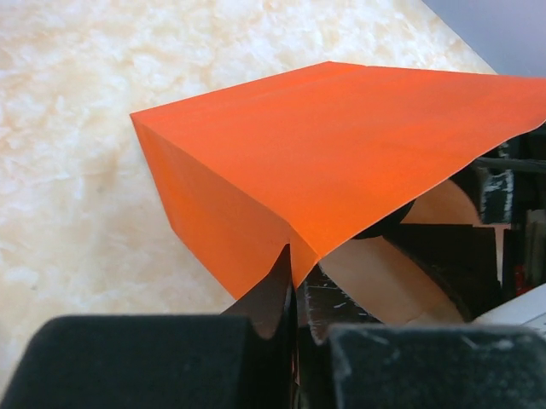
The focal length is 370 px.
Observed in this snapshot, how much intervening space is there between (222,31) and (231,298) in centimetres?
32.4

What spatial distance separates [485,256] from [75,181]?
1.167ft

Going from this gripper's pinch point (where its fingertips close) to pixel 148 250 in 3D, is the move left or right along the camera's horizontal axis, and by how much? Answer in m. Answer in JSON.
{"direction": "left", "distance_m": 0.126}

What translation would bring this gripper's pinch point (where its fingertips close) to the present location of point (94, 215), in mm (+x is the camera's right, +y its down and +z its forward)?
(-177, -9, 207)

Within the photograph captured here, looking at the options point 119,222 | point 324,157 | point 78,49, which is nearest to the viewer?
point 324,157

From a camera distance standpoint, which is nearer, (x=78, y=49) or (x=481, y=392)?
(x=481, y=392)

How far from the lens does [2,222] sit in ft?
1.105

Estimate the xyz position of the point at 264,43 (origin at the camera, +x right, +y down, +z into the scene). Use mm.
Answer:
(-11, -205, 471)

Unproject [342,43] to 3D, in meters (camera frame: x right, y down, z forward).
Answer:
(0.096, -0.222, 0.502)

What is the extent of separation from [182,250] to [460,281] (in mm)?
248

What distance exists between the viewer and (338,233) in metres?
0.108

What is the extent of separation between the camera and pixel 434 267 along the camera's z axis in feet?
0.766

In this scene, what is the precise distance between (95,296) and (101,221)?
68 mm

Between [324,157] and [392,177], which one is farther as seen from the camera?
[324,157]

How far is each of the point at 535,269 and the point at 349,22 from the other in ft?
1.536

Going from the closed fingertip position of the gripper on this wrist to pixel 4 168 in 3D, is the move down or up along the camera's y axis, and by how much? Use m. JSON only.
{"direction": "up", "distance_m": 0.053}

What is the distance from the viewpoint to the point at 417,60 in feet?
1.726

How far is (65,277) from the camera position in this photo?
333 millimetres

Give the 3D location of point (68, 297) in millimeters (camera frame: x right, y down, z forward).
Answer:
(-176, 81, 328)

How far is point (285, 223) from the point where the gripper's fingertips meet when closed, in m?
0.033

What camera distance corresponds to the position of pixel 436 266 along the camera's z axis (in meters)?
0.234

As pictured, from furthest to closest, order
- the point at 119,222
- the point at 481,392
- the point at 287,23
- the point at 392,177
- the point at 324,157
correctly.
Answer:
the point at 287,23
the point at 119,222
the point at 324,157
the point at 392,177
the point at 481,392

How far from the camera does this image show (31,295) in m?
0.323

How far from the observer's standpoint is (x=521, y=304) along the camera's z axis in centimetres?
11.8

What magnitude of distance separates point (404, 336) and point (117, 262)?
352 mm

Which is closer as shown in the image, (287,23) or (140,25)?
(140,25)

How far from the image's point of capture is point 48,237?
341 millimetres
